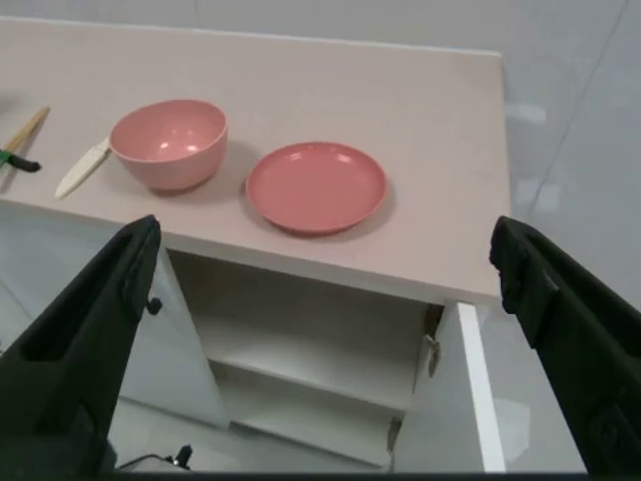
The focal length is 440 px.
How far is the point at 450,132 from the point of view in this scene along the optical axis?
0.631 metres

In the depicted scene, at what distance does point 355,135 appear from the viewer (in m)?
0.631

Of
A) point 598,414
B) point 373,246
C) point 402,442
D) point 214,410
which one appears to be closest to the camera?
point 598,414

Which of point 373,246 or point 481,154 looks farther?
point 481,154

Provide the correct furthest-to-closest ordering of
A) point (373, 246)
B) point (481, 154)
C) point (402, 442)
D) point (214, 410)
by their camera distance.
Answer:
point (214, 410) > point (402, 442) > point (481, 154) > point (373, 246)

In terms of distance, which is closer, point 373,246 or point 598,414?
point 598,414

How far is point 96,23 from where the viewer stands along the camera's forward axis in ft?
3.238

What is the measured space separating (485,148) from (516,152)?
16.21 inches

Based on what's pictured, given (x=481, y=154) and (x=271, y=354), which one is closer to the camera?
(x=481, y=154)

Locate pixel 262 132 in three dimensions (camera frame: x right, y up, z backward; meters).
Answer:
(-0.087, 0.159, -0.641)

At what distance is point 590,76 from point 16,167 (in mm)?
972

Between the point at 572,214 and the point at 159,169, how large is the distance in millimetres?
957

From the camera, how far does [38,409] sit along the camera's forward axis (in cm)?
6.3

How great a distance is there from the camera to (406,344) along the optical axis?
78.9 centimetres

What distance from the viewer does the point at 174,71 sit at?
2.597 feet

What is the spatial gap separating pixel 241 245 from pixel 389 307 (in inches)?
17.24

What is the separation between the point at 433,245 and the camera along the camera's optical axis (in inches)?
18.87

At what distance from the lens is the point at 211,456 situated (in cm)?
105.0

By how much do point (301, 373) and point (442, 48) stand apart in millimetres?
654

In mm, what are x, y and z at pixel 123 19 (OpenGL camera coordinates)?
(-452, 507, -970)

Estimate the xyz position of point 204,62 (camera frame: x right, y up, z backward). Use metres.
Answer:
(-0.220, 0.338, -0.814)

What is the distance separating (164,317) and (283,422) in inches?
17.31

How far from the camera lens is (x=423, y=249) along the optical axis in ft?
1.563
